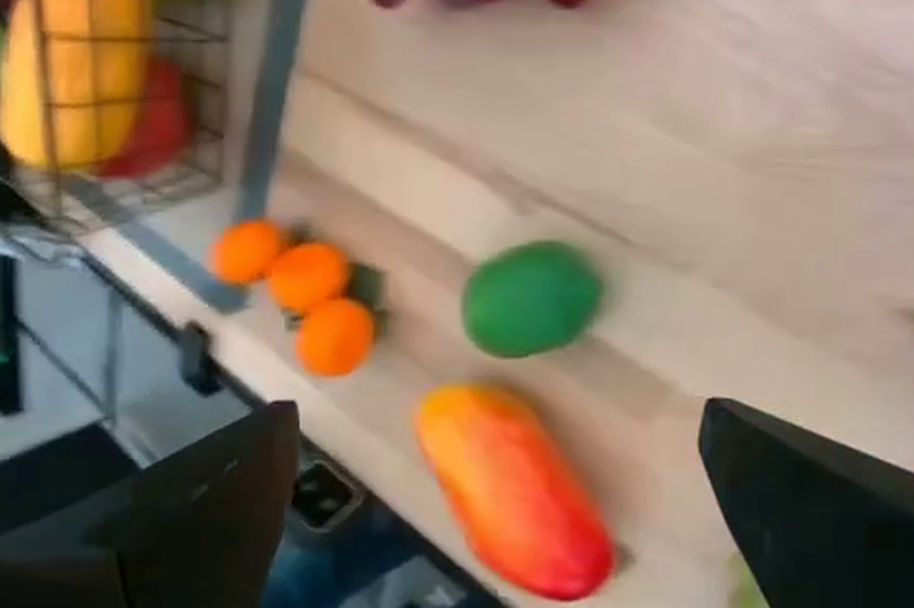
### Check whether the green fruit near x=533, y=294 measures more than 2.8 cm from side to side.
Yes

